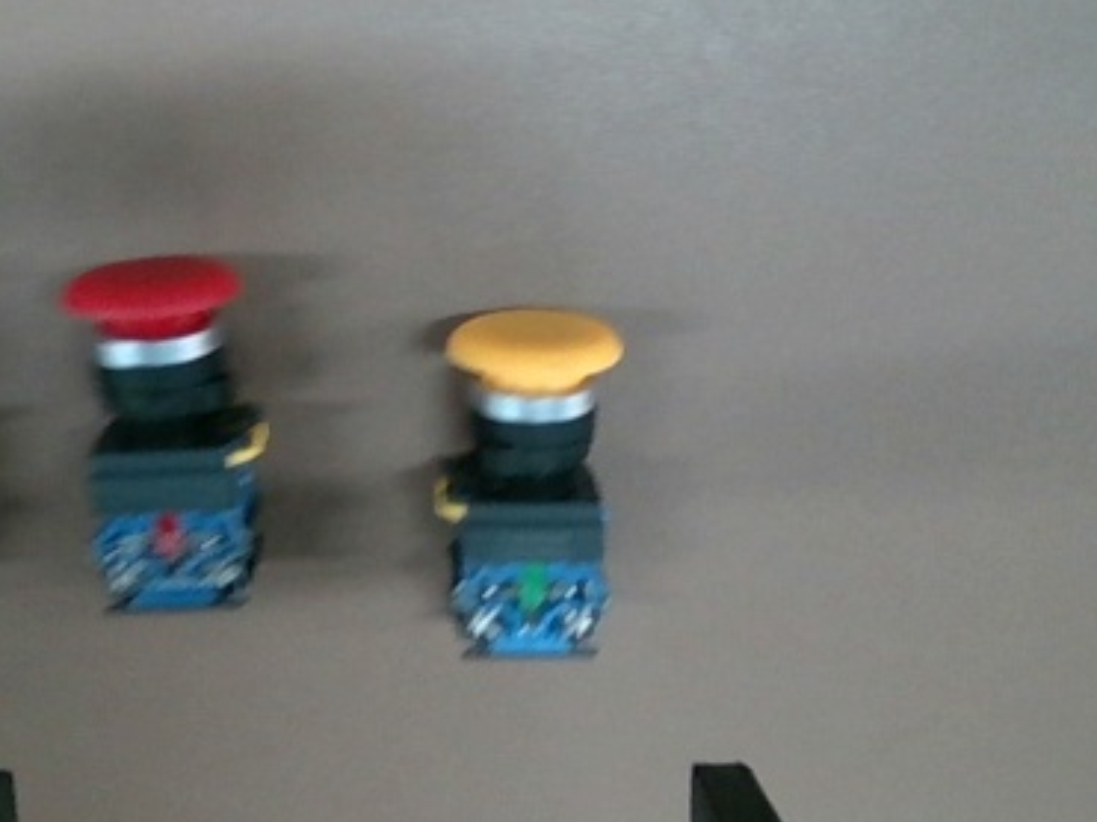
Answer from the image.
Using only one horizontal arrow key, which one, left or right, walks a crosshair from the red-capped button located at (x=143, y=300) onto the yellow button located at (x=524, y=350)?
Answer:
right
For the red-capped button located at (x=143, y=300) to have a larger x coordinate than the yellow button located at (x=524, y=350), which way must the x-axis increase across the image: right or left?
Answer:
left
